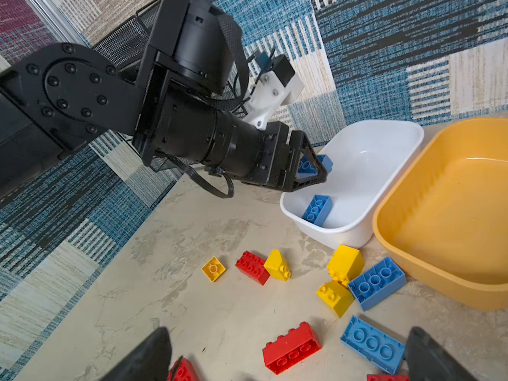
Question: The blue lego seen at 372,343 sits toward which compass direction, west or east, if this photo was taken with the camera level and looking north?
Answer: east

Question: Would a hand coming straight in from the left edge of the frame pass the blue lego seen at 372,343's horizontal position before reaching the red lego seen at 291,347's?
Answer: no

